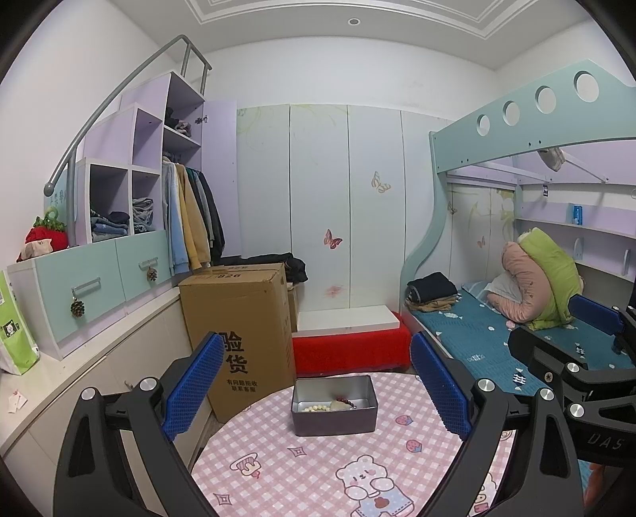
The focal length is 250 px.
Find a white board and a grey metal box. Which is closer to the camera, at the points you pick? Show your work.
White board: at (318, 148), depth ~ 154.7 cm
Grey metal box: at (356, 388), depth ~ 45.4 cm
Compare the depths: 45.4 < 154.7
Closer to the camera: grey metal box
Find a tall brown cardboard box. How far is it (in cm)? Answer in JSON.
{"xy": [241, 304], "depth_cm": 96.6}
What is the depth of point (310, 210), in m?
1.635
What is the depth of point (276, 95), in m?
1.449
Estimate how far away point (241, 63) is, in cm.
135.6
